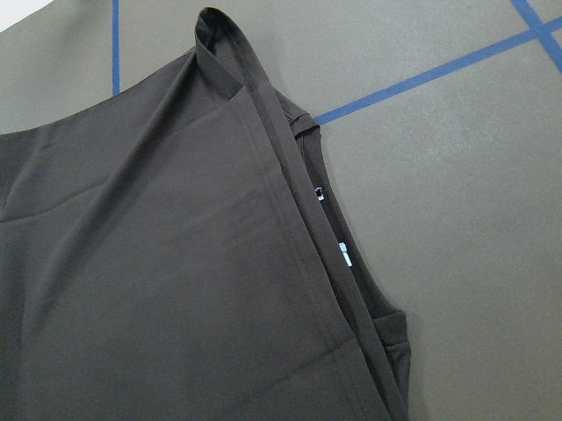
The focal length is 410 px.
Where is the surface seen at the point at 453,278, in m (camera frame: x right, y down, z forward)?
(0.113, 0.046, 0.268)

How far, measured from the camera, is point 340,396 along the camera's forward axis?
0.868 feet

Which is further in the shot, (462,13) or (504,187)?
(462,13)

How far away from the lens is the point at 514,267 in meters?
0.257

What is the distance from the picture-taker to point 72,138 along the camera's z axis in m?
0.468

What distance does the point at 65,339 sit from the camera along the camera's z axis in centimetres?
36.1

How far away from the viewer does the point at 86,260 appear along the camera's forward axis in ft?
1.271

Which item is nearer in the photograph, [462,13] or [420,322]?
[420,322]

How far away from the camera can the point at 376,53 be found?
0.359m

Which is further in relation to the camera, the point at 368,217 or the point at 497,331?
the point at 368,217

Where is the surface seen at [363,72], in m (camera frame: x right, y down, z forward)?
(0.072, -0.120, 0.356)

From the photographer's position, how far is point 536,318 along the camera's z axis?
0.242 meters

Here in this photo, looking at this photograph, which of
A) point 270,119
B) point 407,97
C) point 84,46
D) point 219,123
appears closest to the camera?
point 407,97

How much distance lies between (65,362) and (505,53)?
1.456 ft

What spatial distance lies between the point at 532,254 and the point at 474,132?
0.098 metres

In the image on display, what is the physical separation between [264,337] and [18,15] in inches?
25.83

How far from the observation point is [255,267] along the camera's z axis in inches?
12.64

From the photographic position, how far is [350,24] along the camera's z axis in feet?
1.254

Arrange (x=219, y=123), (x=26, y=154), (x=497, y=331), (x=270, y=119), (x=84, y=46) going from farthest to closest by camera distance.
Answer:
(x=84, y=46) → (x=26, y=154) → (x=219, y=123) → (x=270, y=119) → (x=497, y=331)

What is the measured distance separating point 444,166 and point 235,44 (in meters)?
0.246

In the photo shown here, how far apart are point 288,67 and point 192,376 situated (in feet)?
0.942

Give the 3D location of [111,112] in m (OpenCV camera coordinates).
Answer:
(-0.193, -0.110, 0.461)

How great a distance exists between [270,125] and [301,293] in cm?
15.6
